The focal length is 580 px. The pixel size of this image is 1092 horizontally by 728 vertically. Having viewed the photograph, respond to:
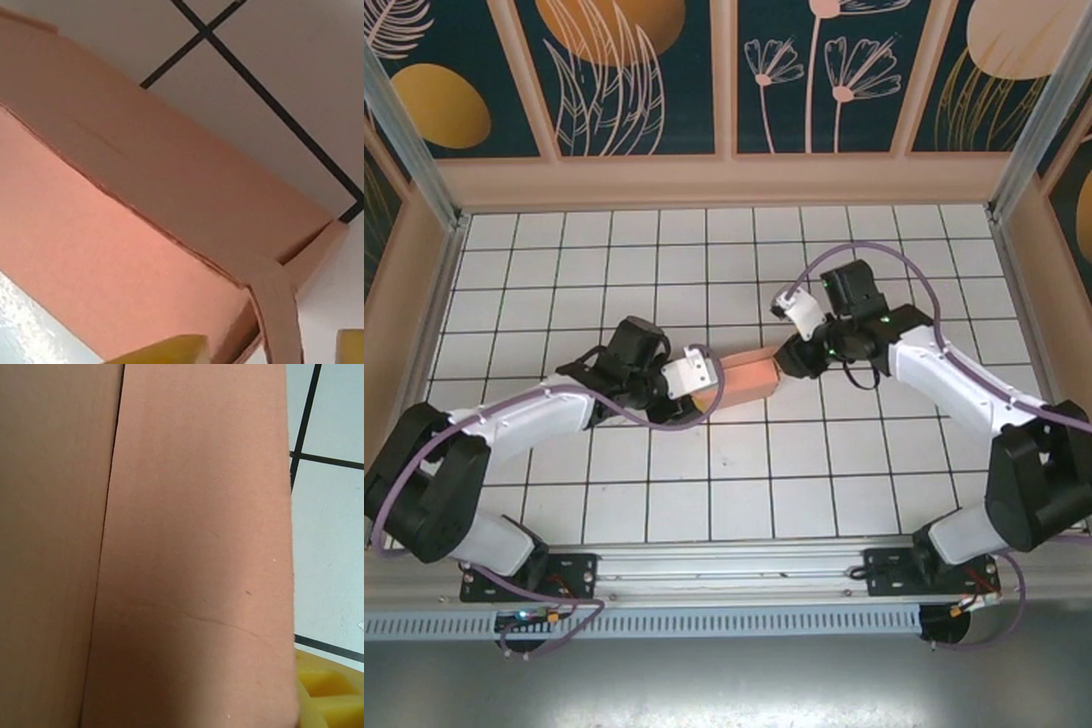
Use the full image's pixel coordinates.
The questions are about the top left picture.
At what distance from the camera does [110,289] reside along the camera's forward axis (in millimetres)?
130

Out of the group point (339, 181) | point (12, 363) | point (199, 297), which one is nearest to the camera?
point (199, 297)

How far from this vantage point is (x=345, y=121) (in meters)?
0.226

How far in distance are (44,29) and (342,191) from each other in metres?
0.146

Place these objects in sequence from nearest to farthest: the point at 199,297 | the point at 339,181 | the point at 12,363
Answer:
the point at 199,297 < the point at 339,181 < the point at 12,363

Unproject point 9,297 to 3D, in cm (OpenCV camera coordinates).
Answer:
(-7.0, 4.7, 25.4)

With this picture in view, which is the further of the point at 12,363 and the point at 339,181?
the point at 12,363

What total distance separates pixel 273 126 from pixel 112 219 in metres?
0.122

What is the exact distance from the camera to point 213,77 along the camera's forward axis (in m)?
0.245

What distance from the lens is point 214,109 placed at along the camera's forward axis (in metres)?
0.242

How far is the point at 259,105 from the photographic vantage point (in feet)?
0.779

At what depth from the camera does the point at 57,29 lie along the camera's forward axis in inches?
10.56

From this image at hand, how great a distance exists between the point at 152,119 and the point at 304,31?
0.080m

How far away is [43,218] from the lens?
0.136 metres

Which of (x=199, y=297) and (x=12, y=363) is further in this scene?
(x=12, y=363)

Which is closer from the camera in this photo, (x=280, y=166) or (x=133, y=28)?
(x=280, y=166)

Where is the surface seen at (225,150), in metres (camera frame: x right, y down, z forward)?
(0.017, -0.013, 0.228)

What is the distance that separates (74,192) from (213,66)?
131 millimetres

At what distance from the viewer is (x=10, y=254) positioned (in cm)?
14.1

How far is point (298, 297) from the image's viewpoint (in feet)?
0.721

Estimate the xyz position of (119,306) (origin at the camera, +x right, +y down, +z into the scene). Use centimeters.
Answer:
(-1.3, 2.7, 13.0)

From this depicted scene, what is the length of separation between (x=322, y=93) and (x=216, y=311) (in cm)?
13.8
